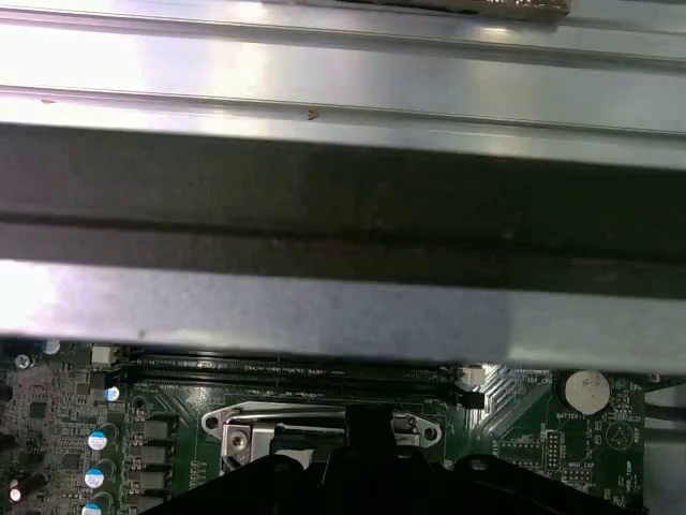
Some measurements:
range to the cover at (294, 439) (inches):
7
depth reading for the point at (596, 472) (inches):
7
the point at (414, 98) distance from viewpoint (inches):
9
depth to the point at (39, 444) (inches):
7
depth at the point at (63, 477) (inches):
7
the point at (172, 32) minus the point at (474, 383) depth (inches):
2
the point at (472, 81) depth (inches):
9
